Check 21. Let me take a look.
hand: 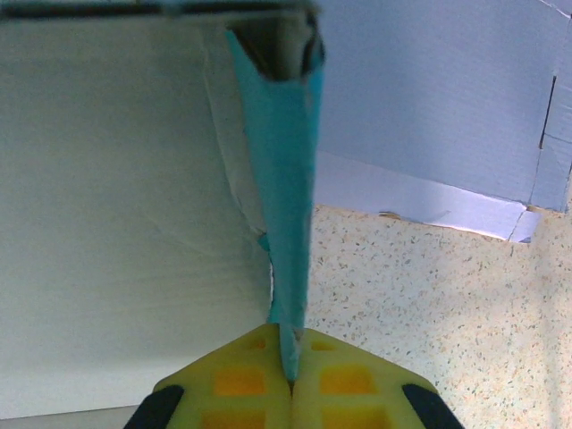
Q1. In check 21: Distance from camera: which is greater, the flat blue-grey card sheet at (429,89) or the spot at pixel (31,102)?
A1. The flat blue-grey card sheet at (429,89).

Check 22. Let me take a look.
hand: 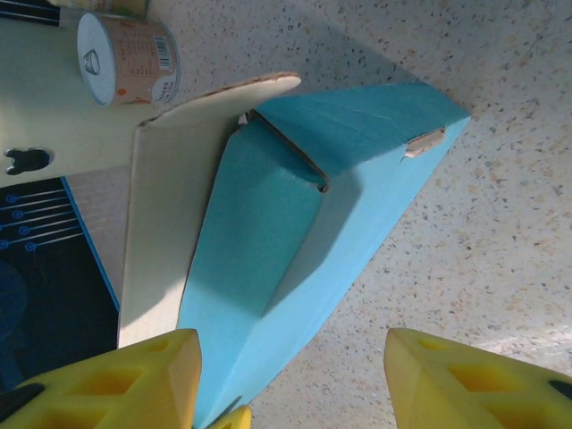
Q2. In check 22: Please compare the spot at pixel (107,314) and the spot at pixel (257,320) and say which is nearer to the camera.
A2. The spot at pixel (257,320).

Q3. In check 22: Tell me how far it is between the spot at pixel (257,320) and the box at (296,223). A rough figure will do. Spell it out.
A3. Four centimetres.

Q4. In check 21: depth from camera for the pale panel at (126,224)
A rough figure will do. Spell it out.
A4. Fifteen centimetres.

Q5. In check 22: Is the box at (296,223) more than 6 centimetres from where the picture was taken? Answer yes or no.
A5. Yes.

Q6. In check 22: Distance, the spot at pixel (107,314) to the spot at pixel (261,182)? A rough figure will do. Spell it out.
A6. Seventy-four centimetres.

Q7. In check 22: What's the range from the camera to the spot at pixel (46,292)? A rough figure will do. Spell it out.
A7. Sixty-six centimetres.

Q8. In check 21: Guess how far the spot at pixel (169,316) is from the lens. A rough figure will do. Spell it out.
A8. Sixteen centimetres.

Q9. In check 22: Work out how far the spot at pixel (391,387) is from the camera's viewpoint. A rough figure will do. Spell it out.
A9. Nine centimetres.

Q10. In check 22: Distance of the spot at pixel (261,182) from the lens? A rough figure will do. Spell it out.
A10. Eight centimetres.

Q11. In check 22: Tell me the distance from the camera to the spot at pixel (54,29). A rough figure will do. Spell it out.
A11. Thirty-four centimetres.

